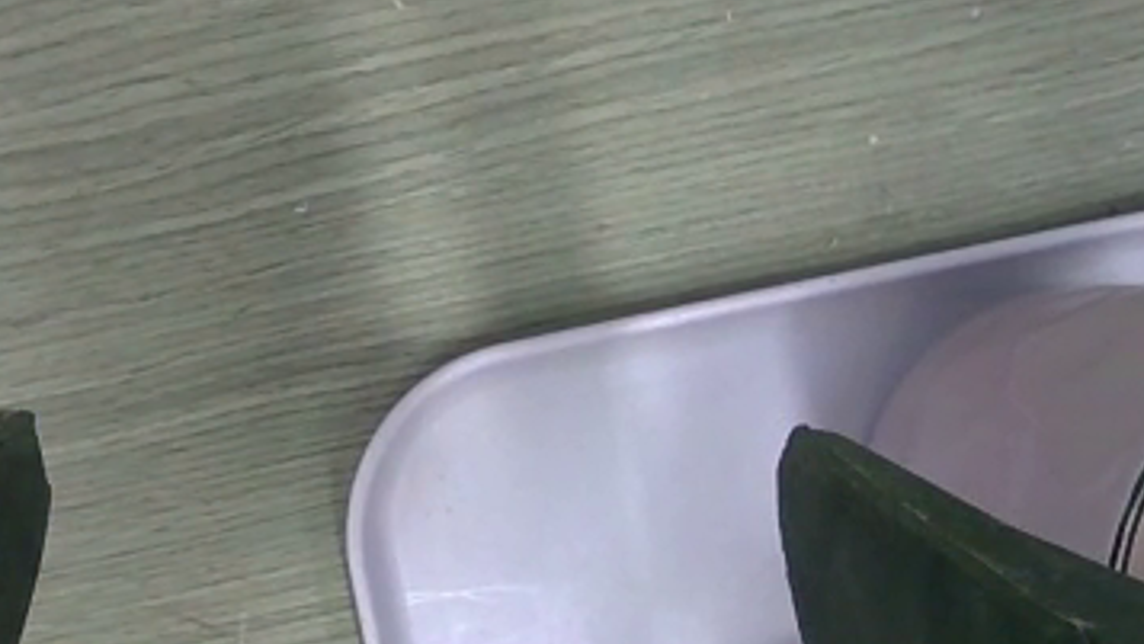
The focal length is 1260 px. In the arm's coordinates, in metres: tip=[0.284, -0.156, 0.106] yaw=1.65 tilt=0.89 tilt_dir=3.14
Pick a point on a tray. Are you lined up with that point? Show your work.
Tray: pixel (565, 555)
Spot straight below the gripper: (365, 397)
Error right in the picture ≈ 0.039 m
Error up in the picture ≈ -0.030 m
Picture right, in the arm's axes = (cos(yaw), sin(yaw)) = (cos(1.65), sin(1.65)) = (-0.079, 0.997)
Picture up, in the arm's axes = (-sin(yaw), cos(yaw)) = (-0.997, -0.079)
Move = error right * picture right + error up * picture up = 0.039 * (-0.079, 0.997) + (-0.030) * (-0.997, -0.079) = (0.027, 0.041) m
Target = tip + move = (0.284, -0.156) + (0.027, 0.041) = (0.311, -0.115) m
Distance to move = sqrt(0.027^2 + 0.041^2) = 0.049 m
Lined up (within 0.02 m)? 0.049 >= 0.02, so no
